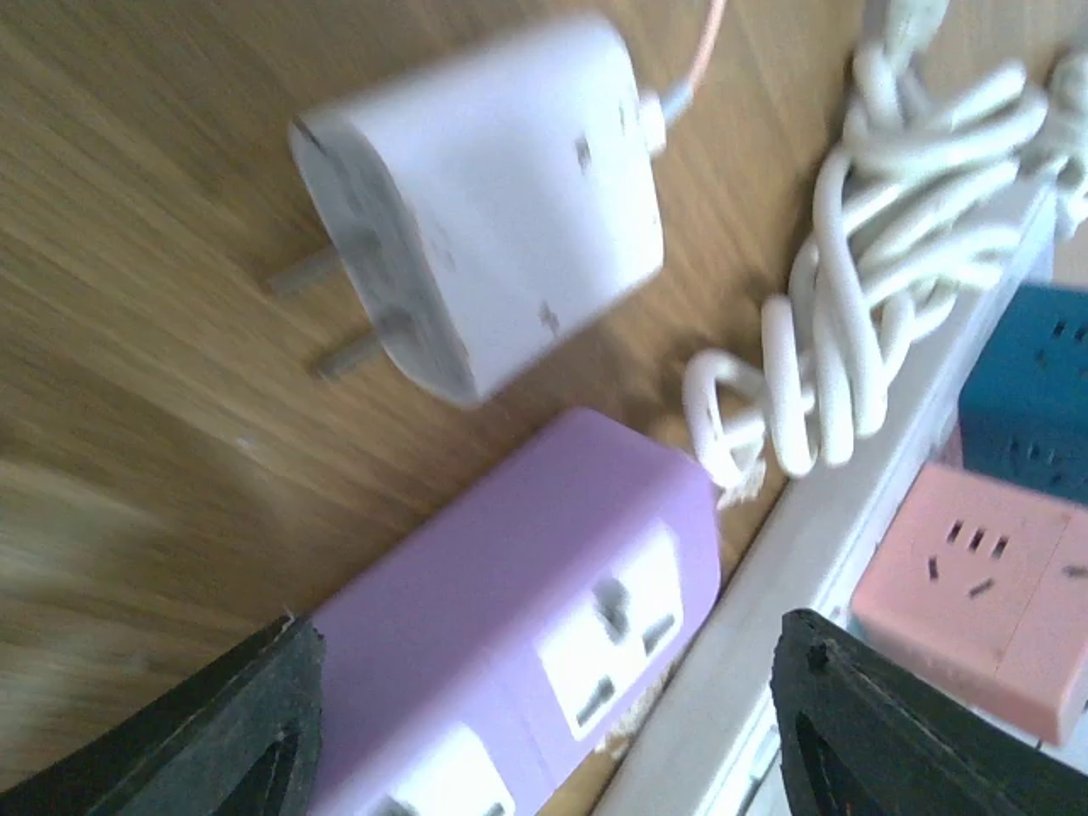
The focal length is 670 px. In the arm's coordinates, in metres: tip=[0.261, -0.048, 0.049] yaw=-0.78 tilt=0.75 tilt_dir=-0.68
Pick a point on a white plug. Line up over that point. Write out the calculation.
White plug: at (481, 187)
Going straight down, the gripper lands at: (431, 569)
Error right in the image: about 0.002 m
Error up in the image: about 0.063 m
Image right, in the arm's axes = (cos(yaw), sin(yaw)) = (cos(-0.78), sin(-0.78)) = (0.711, -0.703)
Image up, in the arm's axes = (-sin(yaw), cos(yaw)) = (0.703, 0.711)
Move = error right * image right + error up * image up = 0.002 * (0.711, -0.703) + 0.063 * (0.703, 0.711) = (0.046, 0.043) m
New position = tip + move = (0.261, -0.048) + (0.046, 0.043) = (0.307, -0.005) m
Length of the move = sqrt(0.046^2 + 0.043^2) = 0.063 m
Lined up already (within 0.02 m)? 0.063 >= 0.02, so no
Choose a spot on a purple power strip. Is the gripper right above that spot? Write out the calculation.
Purple power strip: at (436, 636)
Going straight down, the gripper lands at: (431, 569)
Error right in the image: about -0.006 m
Error up in the image: about -0.007 m
Image right, in the arm's axes = (cos(yaw), sin(yaw)) = (cos(-0.78), sin(-0.78)) = (0.711, -0.703)
Image up, in the arm's axes = (-sin(yaw), cos(yaw)) = (0.703, 0.711)
Move = error right * image right + error up * image up = -0.006 * (0.711, -0.703) + (-0.007) * (0.703, 0.711) = (-0.009, -0.001) m
New position = tip + move = (0.261, -0.048) + (-0.009, -0.001) = (0.252, -0.049) m
Length of the move = sqrt((-0.009)^2 + (-0.001)^2) = 0.009 m
Lined up (within 0.02 m)? 0.009 < 0.02, so yes
